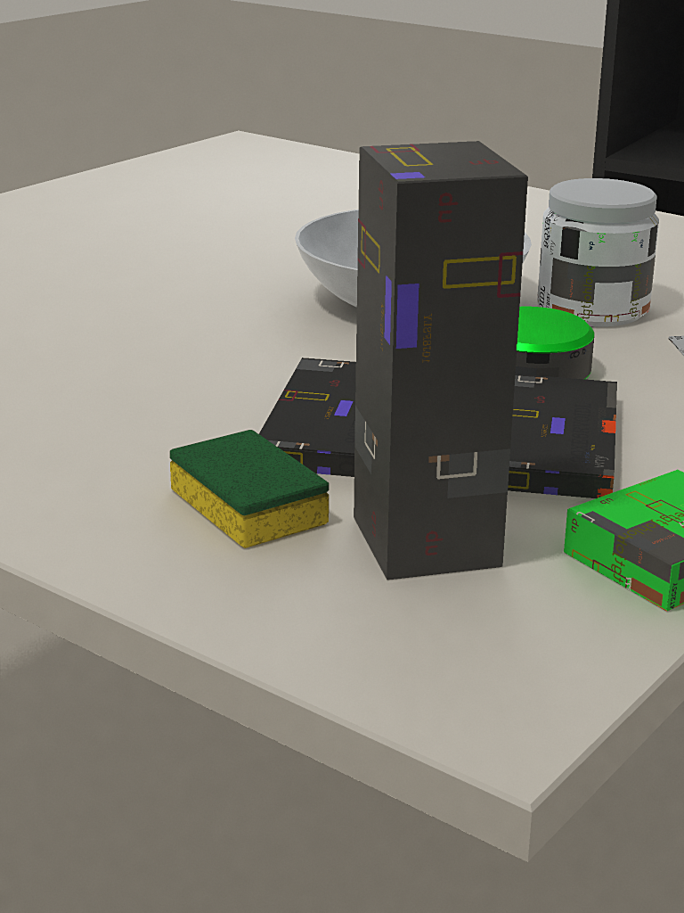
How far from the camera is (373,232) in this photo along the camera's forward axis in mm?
733

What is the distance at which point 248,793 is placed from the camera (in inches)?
61.74

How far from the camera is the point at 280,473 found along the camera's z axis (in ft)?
2.712

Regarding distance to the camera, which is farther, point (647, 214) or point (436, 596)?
point (647, 214)

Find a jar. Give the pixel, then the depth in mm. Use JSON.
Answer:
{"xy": [598, 250], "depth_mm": 1095}

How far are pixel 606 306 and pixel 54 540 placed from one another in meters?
0.496

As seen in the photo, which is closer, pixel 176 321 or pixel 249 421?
pixel 249 421

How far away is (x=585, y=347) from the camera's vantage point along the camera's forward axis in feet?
3.298

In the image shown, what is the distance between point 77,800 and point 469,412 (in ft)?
3.159

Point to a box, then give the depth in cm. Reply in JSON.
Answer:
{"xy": [635, 538], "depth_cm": 76.0}

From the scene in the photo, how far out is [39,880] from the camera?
4.733ft

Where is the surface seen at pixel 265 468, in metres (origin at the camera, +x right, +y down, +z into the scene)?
(-0.043, 0.007, 0.833)

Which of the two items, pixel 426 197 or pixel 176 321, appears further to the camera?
pixel 176 321

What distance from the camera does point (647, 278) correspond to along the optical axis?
44.12 inches

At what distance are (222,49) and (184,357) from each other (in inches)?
189.22

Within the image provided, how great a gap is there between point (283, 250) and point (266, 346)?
0.767ft

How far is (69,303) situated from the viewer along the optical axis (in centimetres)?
116.2

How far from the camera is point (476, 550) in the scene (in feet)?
2.552

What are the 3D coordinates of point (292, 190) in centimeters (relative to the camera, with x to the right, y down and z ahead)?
(-5.0, -26.7, 147.6)
